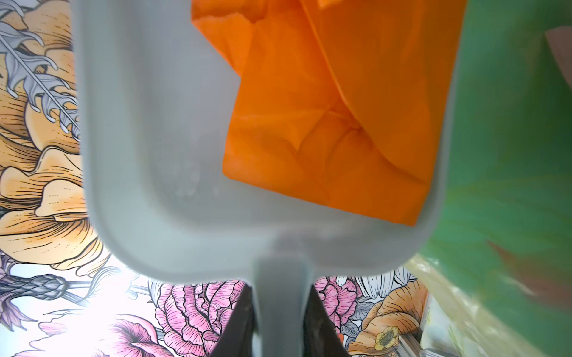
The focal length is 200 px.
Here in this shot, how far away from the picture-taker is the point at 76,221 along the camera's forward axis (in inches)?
10.56

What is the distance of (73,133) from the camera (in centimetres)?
25.0

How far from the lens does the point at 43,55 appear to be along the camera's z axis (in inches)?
8.86

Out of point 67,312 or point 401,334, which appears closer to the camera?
point 67,312

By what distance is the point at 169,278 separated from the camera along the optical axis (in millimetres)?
119

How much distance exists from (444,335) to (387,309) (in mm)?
93

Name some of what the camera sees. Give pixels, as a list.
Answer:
- paper scrap (325,123)

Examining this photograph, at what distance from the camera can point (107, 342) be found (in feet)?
1.013

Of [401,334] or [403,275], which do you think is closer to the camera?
[403,275]

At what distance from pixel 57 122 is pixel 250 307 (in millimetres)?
323

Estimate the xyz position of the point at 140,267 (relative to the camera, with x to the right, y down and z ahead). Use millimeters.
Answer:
(-79, 51, 115)

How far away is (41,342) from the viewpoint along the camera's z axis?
28.7cm

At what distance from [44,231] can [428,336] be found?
64.5cm

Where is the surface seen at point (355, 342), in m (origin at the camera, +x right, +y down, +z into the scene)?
(0.162, 0.336, 0.422)

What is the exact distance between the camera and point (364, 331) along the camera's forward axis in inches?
16.54

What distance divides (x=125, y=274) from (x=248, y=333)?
0.320 meters

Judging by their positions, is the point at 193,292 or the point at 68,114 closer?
the point at 68,114

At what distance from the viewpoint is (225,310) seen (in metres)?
0.339
